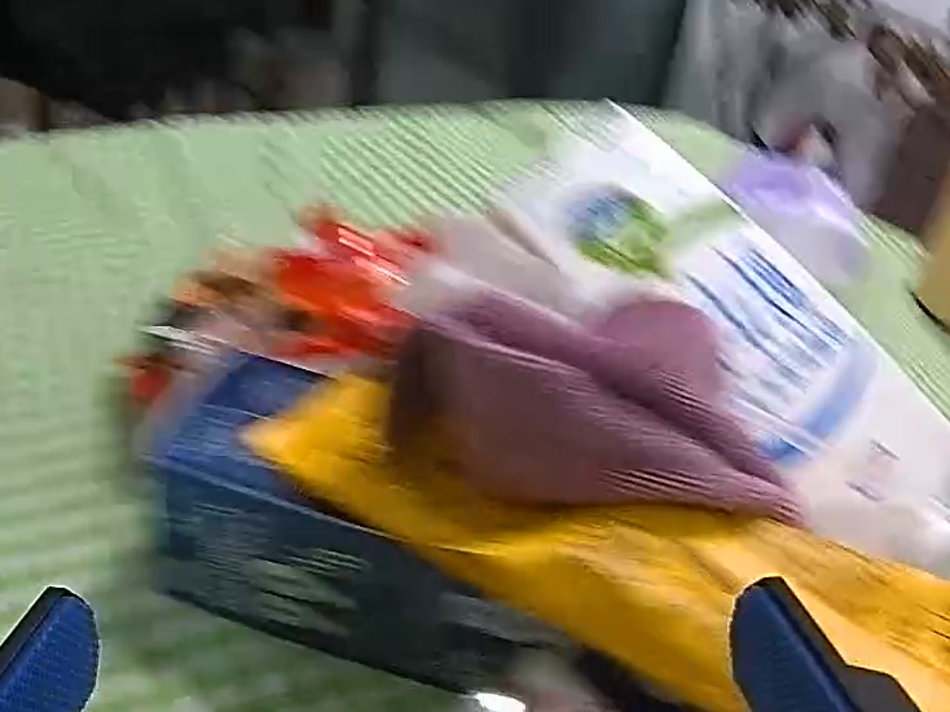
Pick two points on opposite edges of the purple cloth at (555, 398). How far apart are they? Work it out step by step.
True size: about 8.4 cm
Endpoints: (392, 387), (727, 410)
Size in pixels = sqrt((727 - 392)^2 + (410 - 387)^2) = 336 px
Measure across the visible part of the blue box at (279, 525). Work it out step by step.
True size: about 11.0 cm
Endpoints: (180, 416), (422, 682)
Size in pixels = sqrt((422 - 180)^2 + (682 - 416)^2) = 360 px
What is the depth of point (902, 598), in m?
0.17
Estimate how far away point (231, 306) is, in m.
0.31
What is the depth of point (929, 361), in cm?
48.3
